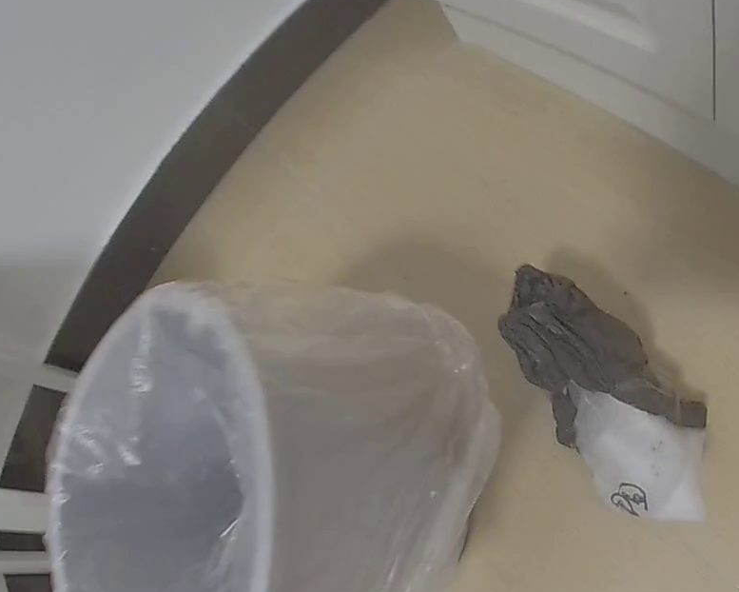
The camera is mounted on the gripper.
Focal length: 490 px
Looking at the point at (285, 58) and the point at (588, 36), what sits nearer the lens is the point at (588, 36).
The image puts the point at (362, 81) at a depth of 69.7 cm.
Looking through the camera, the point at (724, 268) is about 32.8 cm away.
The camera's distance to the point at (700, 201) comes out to 36.0 cm.
